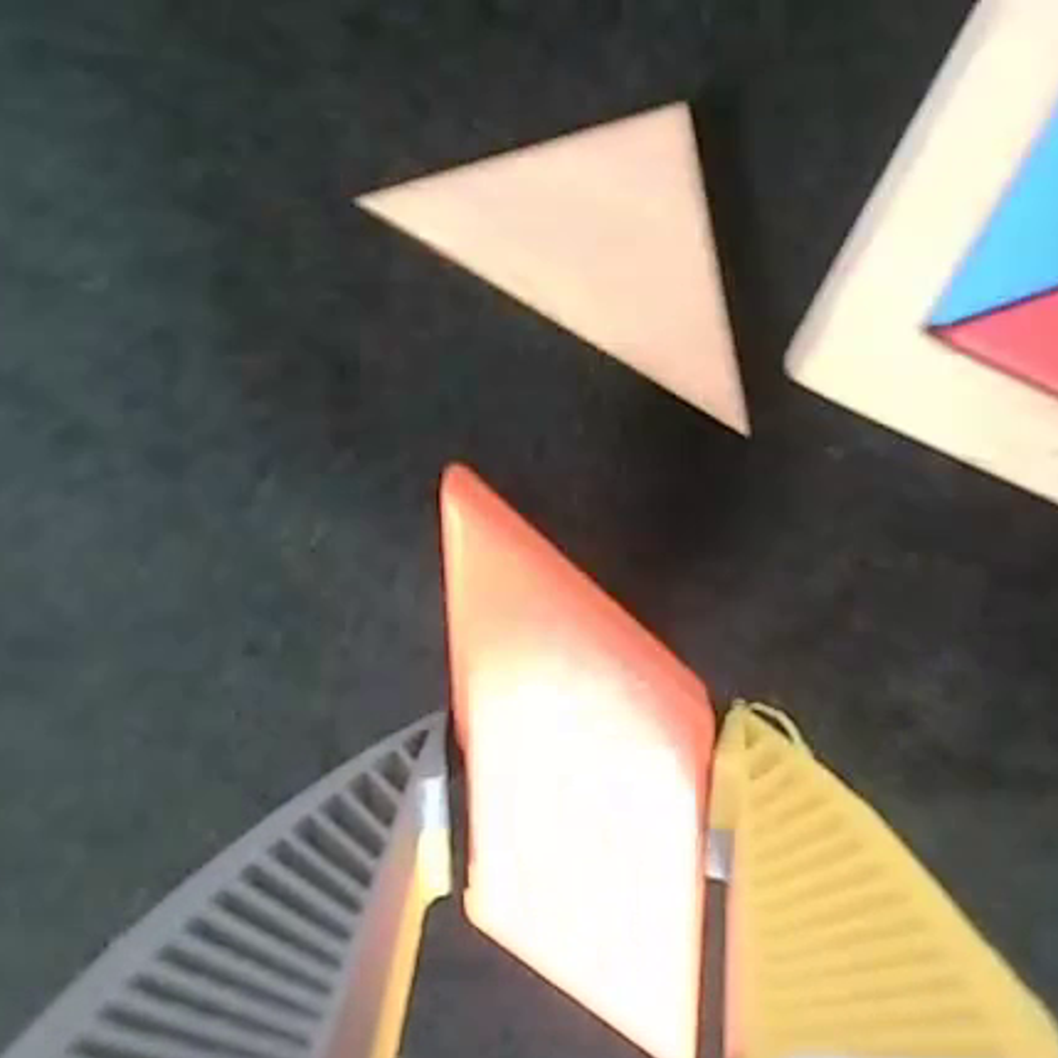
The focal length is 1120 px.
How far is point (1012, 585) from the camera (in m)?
0.136
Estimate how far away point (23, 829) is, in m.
0.161
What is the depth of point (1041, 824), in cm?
15.0
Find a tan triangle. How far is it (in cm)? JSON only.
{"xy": [593, 233], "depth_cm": 11.8}
